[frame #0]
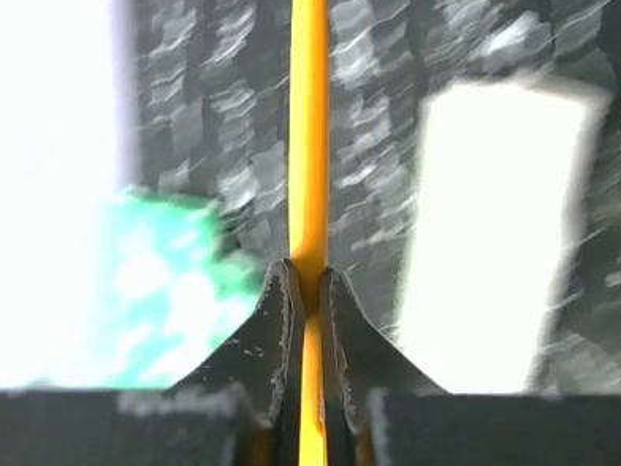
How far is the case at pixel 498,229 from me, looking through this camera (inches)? 13.0 inches
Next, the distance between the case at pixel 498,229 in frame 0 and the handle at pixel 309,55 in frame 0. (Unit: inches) 8.7 inches
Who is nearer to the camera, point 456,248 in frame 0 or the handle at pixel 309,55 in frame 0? the handle at pixel 309,55 in frame 0
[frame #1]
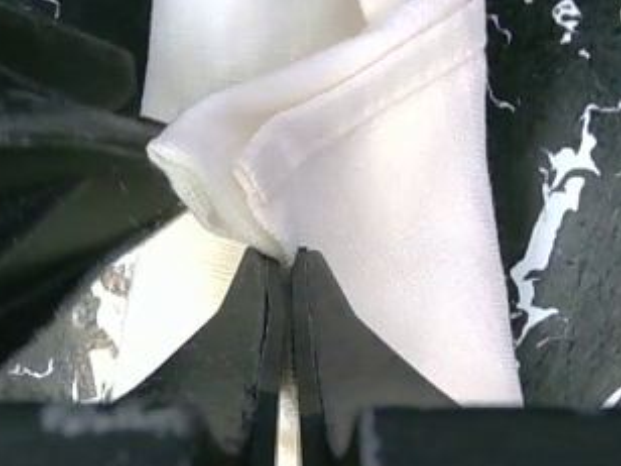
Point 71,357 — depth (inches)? 8.5 inches
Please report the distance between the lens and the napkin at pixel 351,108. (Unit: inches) 5.9 inches
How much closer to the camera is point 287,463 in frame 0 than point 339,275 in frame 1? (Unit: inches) 4.2 inches
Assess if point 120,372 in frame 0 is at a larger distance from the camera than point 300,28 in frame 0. yes
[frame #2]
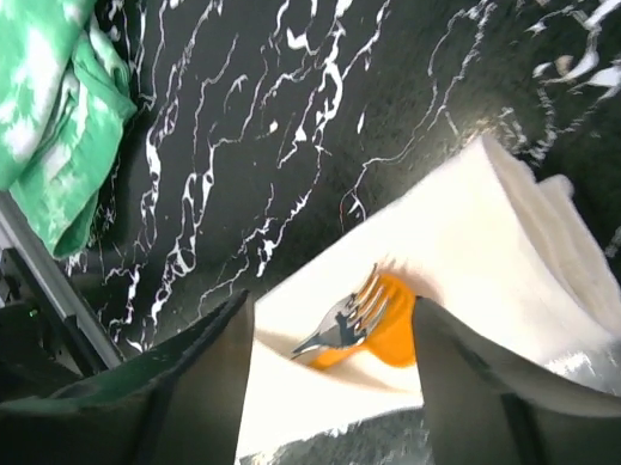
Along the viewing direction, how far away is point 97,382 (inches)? 3.2 inches
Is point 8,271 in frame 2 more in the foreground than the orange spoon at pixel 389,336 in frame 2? no
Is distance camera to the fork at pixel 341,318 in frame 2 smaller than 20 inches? yes
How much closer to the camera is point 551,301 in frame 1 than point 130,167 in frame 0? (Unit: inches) 23.6 inches
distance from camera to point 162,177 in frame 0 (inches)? 28.3 inches
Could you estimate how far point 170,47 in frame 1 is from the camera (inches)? 7.1 inches
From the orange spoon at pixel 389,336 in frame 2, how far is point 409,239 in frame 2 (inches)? 1.8 inches
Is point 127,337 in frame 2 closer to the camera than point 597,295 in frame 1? no
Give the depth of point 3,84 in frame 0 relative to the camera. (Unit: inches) 28.1 inches
